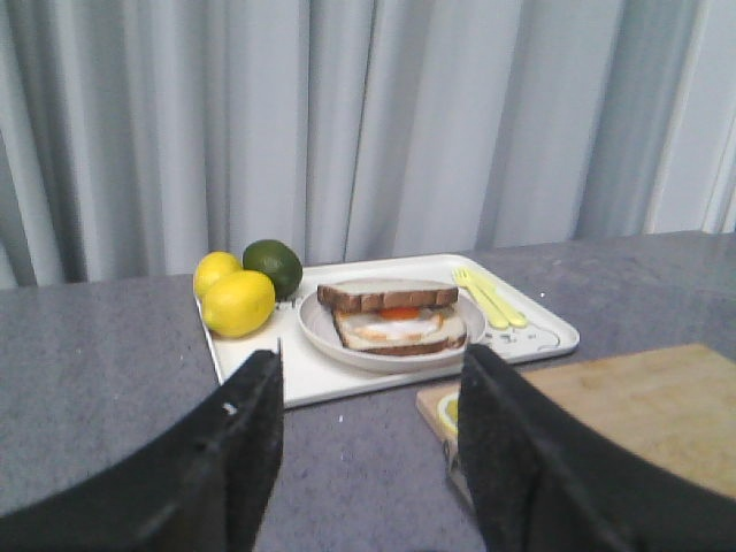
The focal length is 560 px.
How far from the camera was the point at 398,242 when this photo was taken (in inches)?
33.73

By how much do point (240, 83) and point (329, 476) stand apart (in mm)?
463

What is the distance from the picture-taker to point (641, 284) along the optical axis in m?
0.77

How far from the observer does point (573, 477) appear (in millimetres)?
70

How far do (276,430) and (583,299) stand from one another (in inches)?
26.66

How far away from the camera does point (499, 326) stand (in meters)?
0.63

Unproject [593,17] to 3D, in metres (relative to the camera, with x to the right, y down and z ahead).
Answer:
(0.325, -0.336, 0.821)

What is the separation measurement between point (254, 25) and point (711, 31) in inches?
27.78

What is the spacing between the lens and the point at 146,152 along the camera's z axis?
0.70 m

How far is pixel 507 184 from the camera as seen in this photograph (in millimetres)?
876

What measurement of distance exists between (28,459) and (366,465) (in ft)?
0.82

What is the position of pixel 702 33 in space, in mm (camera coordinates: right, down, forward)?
(517, -336, 882)

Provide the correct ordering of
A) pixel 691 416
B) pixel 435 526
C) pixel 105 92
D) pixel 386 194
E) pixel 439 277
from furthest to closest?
pixel 386 194
pixel 439 277
pixel 105 92
pixel 691 416
pixel 435 526

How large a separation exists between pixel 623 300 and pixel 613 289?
0.03 m

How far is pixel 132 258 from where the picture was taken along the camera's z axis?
740 mm

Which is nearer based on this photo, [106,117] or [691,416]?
[691,416]

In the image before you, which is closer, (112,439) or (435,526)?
(435,526)

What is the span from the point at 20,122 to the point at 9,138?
2.1 centimetres

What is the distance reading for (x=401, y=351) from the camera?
540 millimetres

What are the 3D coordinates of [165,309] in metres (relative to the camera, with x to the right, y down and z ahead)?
(-0.231, 0.067, 0.640)

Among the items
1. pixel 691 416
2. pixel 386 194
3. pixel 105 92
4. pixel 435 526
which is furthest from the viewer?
pixel 386 194

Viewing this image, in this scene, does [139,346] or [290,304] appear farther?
[290,304]

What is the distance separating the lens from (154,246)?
2.448 feet
